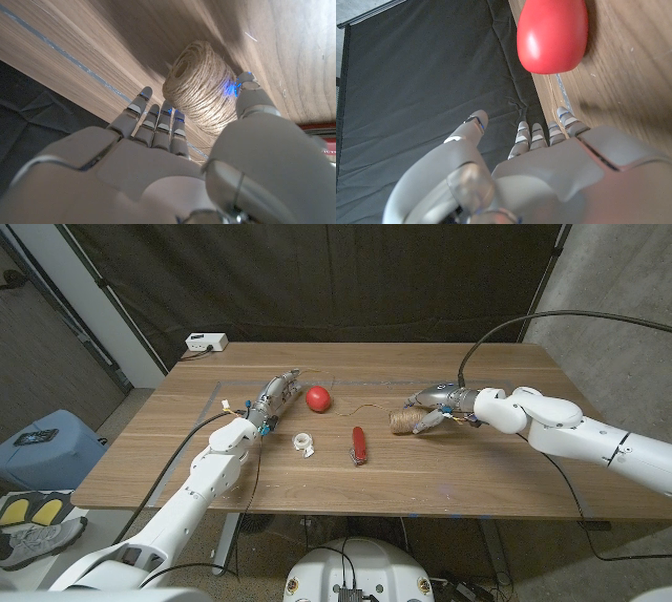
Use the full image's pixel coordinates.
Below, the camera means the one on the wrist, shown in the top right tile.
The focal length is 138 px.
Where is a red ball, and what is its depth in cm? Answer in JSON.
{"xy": [552, 34], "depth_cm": 12.2}
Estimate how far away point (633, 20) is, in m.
0.10
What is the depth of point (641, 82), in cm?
10.2
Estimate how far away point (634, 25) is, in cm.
9.6
